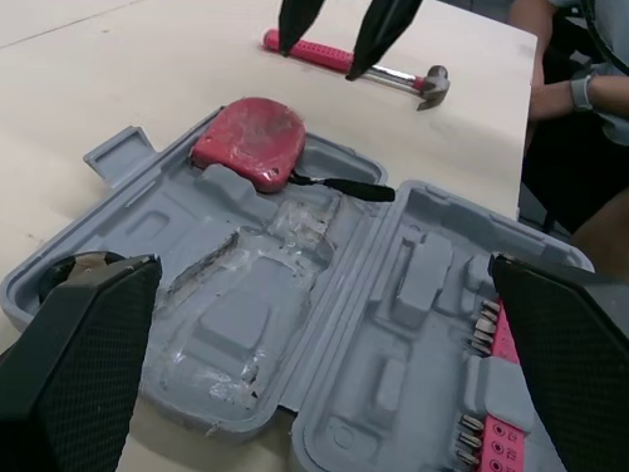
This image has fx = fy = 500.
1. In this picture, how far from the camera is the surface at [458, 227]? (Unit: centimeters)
30.9 cm.
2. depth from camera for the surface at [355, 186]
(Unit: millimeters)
293 mm or so.
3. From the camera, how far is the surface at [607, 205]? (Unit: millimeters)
It's roughly 915 mm from the lens.
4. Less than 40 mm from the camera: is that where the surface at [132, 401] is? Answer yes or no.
no
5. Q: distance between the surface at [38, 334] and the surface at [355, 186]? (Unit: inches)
9.5 in or so.
